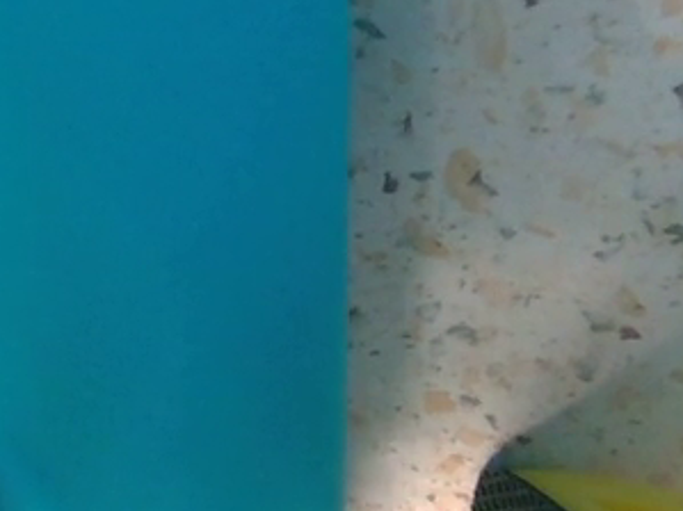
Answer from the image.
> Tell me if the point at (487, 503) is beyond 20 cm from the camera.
No.
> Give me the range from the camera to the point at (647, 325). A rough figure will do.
8 cm.
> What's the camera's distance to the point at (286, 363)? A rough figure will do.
9 cm.
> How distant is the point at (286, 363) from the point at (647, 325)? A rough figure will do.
3 cm.
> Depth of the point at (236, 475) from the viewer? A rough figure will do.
9 cm.
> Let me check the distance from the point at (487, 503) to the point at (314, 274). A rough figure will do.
3 cm.
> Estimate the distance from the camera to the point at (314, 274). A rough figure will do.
8 cm.
